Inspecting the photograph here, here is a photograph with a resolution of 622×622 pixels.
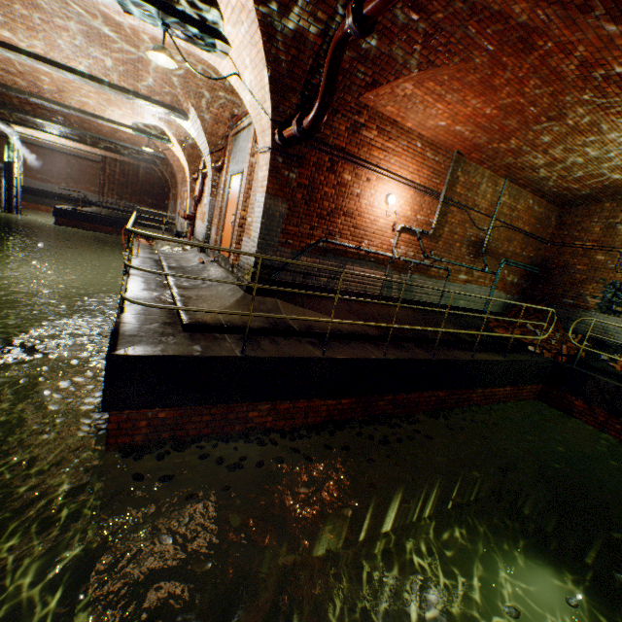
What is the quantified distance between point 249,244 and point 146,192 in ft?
79.5

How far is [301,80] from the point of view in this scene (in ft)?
15.9

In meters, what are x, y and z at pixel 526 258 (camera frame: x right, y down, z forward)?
(7.18, -1.77, 10.37)

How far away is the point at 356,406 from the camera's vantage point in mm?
5391

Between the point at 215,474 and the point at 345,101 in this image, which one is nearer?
the point at 215,474

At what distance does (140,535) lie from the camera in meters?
4.18

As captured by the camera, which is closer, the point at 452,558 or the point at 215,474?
the point at 215,474

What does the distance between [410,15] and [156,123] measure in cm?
1137

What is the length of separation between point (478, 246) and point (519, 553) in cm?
813

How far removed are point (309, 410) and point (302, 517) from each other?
2248 millimetres

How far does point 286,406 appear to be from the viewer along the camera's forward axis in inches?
184

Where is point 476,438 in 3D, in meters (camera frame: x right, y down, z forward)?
(4.13, 3.18, 7.75)

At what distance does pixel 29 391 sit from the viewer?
10.4 meters

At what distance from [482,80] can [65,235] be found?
88.7ft

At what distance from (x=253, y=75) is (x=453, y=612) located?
10770mm

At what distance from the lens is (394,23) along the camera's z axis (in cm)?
422

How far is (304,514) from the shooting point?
5.60m

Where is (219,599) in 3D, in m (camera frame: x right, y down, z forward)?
(-1.49, 4.68, 5.05)

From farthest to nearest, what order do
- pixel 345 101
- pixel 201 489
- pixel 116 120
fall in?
pixel 116 120
pixel 345 101
pixel 201 489

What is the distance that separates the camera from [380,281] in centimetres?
775

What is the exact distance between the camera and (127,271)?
4465mm

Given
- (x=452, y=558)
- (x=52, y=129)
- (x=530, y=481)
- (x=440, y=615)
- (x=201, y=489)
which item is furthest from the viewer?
(x=52, y=129)

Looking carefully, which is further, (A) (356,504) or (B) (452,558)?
(B) (452,558)
